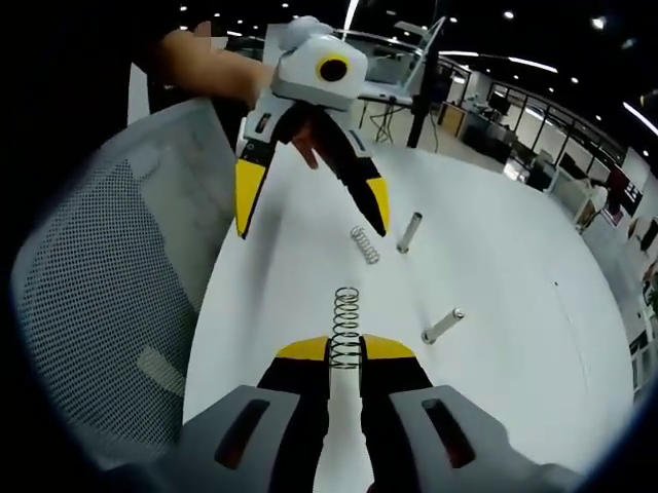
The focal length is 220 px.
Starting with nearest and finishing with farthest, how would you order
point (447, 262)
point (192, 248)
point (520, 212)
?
point (192, 248)
point (447, 262)
point (520, 212)

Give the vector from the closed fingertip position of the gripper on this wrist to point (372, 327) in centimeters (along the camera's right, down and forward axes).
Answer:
(2.9, 1.9, 6.9)

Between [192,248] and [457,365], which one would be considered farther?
[192,248]

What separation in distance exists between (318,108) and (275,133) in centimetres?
5.3

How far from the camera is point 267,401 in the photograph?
50mm

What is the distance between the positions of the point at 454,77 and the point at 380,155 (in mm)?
5911

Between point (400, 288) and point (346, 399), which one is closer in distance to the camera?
point (346, 399)

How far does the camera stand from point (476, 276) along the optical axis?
0.258 m

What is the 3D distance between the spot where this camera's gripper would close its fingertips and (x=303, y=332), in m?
0.069

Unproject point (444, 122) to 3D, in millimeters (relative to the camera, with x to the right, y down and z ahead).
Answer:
(2439, -2759, 4015)

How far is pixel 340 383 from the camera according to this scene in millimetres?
153

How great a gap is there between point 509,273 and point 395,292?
22.2 cm

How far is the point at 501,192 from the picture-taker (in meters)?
0.507

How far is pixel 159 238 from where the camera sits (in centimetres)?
17.0

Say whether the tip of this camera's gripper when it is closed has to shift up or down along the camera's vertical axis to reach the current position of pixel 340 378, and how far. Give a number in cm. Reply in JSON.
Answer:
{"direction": "down", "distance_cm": 5.2}

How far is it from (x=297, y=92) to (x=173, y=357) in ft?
0.886

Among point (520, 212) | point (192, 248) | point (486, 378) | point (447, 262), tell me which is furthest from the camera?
point (520, 212)

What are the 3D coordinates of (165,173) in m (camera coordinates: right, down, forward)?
(-0.197, -0.079, 0.180)

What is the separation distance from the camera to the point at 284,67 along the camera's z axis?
0.413 ft

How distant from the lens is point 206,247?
235 millimetres

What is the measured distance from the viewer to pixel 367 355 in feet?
0.281

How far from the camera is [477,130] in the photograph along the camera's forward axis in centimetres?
358.7

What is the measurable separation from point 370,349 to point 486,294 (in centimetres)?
23.6

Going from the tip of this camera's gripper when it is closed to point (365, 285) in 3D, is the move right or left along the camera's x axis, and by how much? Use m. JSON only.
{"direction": "right", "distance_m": 0.025}

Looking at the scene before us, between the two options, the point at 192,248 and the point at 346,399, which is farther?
the point at 192,248

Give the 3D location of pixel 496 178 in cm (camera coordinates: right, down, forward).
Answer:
(55.1, -22.6, 59.0)

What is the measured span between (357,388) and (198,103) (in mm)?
387
